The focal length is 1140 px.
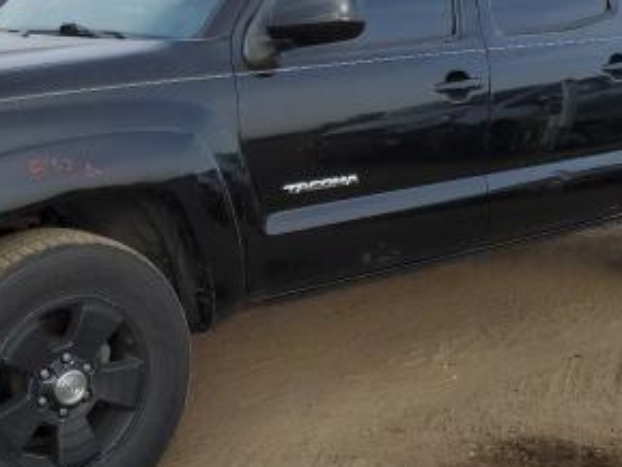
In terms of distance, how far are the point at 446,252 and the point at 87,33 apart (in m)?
1.50

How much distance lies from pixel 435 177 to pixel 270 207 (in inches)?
29.1

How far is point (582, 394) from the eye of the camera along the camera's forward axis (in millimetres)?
4275

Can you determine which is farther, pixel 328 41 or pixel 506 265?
pixel 506 265

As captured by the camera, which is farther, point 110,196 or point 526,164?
point 526,164

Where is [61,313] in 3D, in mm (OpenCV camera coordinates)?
(-684, 219, 3094)

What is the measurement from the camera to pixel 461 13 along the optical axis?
13.6ft

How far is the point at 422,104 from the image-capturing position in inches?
155

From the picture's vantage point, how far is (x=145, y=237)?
3.42 metres

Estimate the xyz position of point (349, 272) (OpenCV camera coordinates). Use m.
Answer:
(0.13, 0.13, 3.85)

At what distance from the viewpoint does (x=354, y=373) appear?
4.47m

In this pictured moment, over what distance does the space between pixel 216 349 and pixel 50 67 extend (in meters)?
1.89

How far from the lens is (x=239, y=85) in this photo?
3.45m

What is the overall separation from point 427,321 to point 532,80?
4.25 feet

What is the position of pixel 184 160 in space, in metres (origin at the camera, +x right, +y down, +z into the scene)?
(-0.37, -0.21, 3.26)

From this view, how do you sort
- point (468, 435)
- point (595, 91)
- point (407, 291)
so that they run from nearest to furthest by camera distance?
point (468, 435) < point (595, 91) < point (407, 291)

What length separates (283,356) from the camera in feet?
15.3

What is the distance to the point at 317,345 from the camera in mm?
4797

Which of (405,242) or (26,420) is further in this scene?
(405,242)

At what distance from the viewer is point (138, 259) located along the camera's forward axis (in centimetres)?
317

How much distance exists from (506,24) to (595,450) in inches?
62.4

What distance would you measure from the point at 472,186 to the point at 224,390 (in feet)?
3.85

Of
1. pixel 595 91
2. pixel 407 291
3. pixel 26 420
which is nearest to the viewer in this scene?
pixel 26 420
